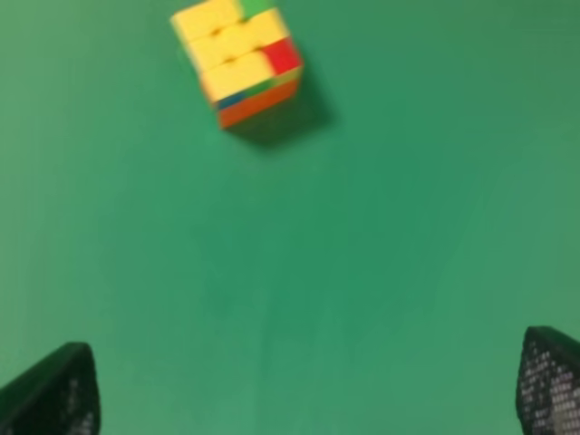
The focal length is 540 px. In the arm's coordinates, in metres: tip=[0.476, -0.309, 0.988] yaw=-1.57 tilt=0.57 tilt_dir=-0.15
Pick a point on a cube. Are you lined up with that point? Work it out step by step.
Cube: pixel (236, 41)
Spot straight below the gripper: (259, 332)
Offset right in the picture ≈ -0.017 m
Offset up in the picture ≈ 0.166 m
Picture right, in the arm's axes = (cos(yaw), sin(yaw)) = (cos(-1.57), sin(-1.57)) = (0.001, -1.000)
Picture up, in the arm's axes = (-sin(yaw), cos(yaw)) = (1.000, 0.001)
Move = offset right × picture right + offset up × picture up = -0.017 × (0.001, -1.000) + 0.166 × (1.000, 0.001) = (0.166, 0.017) m
Target = tip + move = (0.476, -0.309) + (0.166, 0.017) = (0.642, -0.292) m
Length of the move = √(0.166² + 0.017²) = 0.167 m
Lined up (within 0.02 m)? 0.167 ≥ 0.02, so no
